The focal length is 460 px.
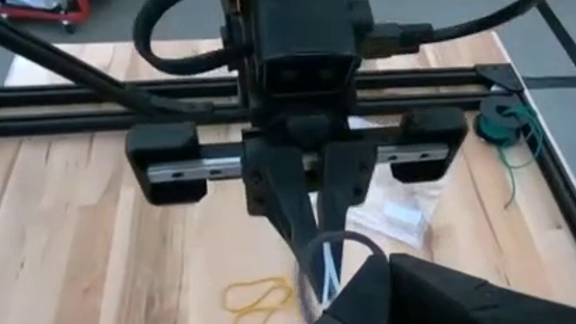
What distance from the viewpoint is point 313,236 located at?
22.4 centimetres

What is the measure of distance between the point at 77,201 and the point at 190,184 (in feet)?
1.156

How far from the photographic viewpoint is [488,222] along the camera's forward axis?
0.525 meters

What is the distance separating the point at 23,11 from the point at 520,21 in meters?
2.094

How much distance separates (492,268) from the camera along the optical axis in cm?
48.6

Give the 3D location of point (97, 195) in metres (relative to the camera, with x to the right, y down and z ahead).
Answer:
(-0.223, 0.041, 0.567)

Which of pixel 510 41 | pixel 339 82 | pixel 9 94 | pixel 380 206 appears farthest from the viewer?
pixel 510 41

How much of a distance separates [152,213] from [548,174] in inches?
19.60

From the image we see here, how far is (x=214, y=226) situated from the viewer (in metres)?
0.533

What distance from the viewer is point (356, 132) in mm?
253

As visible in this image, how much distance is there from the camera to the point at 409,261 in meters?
0.096

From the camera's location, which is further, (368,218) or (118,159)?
(118,159)

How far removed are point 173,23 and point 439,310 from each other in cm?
207.0

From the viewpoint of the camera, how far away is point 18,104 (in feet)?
2.113

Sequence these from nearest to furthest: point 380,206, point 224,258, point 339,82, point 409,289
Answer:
point 409,289 → point 339,82 → point 224,258 → point 380,206

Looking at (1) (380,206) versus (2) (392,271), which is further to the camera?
(1) (380,206)

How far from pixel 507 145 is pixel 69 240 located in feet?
1.836

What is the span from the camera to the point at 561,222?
1.711 ft

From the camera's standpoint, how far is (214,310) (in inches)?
18.49

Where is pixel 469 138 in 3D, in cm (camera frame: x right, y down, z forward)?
(25.3, -3.4, 61.0)

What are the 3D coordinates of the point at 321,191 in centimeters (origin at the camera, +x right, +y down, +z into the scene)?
(1.8, 1.6, 23.7)

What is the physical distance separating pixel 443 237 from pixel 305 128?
339 mm

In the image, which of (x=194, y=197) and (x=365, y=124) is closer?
(x=194, y=197)
